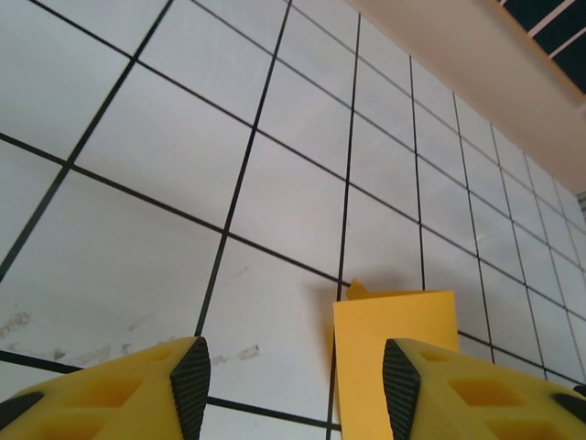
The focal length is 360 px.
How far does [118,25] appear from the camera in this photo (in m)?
0.260

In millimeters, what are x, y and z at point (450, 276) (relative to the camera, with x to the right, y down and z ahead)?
(163, 56, 371)

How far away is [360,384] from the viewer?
9.42 inches

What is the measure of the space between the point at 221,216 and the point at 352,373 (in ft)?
0.447

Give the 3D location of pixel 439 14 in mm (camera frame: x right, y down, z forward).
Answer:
(210, -295, 510)

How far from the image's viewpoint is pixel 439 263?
369mm

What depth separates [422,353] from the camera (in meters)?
0.078

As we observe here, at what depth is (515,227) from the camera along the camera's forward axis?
1.665 feet

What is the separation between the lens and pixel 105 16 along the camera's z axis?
0.843 feet

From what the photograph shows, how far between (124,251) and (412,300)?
0.189m

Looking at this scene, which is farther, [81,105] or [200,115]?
[200,115]

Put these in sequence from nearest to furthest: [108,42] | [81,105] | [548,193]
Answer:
1. [81,105]
2. [108,42]
3. [548,193]

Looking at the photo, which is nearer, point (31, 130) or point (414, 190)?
point (31, 130)

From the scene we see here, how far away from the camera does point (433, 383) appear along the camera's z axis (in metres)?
0.067

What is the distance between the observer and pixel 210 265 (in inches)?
8.96

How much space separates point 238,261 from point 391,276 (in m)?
0.148

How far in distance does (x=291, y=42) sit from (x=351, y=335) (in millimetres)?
296

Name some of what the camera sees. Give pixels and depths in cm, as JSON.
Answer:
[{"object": "paper", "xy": [394, 330], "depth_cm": 24.8}]
